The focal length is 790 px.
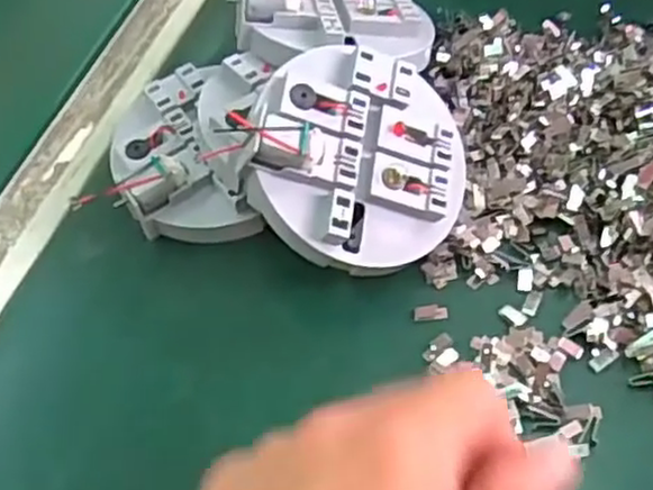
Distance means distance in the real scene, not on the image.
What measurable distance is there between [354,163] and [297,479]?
166 millimetres

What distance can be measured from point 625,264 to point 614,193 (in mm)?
35

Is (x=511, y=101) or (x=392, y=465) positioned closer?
(x=392, y=465)

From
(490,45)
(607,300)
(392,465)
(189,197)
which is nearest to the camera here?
(392,465)

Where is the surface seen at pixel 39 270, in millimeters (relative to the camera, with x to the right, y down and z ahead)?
(-138, 12, 385)

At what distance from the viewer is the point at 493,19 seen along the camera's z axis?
447 mm

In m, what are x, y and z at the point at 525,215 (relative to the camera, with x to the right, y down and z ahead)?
(0.095, -0.014, 0.372)

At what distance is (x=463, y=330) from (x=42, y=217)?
21.9 cm

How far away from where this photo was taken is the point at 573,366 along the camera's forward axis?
330 millimetres

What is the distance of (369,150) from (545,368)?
120 mm

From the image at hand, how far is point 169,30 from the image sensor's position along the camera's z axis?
0.472m

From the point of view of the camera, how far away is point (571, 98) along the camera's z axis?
39.2 centimetres

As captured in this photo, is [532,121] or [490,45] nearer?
[532,121]

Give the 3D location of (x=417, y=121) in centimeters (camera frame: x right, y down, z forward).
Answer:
(4.2, -5.6, 35.9)

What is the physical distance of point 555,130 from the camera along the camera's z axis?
0.384 metres

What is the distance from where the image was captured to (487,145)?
0.389 m

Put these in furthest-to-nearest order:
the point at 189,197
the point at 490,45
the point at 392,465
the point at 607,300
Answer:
the point at 490,45 > the point at 189,197 > the point at 607,300 > the point at 392,465

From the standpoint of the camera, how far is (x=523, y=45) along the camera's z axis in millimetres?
423

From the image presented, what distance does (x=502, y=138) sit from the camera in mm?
386

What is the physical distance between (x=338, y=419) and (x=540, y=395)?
0.137 meters

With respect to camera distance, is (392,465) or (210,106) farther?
(210,106)

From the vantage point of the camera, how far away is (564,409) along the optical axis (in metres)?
0.316

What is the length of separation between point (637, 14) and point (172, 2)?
276 mm
